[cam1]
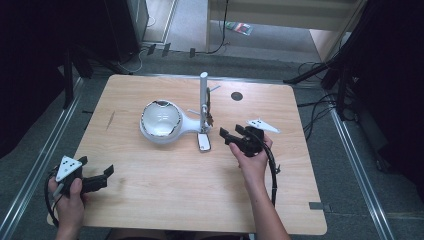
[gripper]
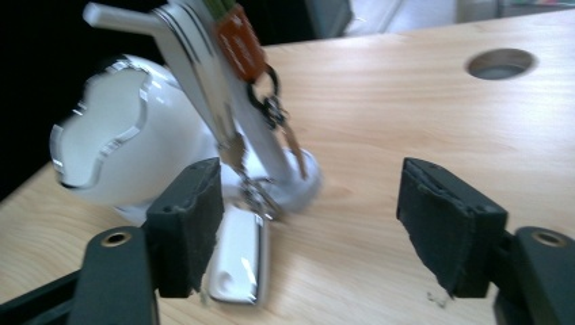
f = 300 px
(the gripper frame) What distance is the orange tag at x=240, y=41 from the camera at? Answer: About 0.150 meters from the camera.
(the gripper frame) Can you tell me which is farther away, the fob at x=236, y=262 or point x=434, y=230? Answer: It's the fob at x=236, y=262.
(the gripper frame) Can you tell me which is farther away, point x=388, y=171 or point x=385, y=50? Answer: Point x=385, y=50, it's more distant.
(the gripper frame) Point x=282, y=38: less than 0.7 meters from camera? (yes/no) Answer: no
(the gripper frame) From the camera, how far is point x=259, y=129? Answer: 0.195 meters or so.
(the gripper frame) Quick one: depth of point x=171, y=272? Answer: Maybe 0.070 meters.
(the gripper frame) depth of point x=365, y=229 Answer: The camera is 0.193 meters from point x=365, y=229.
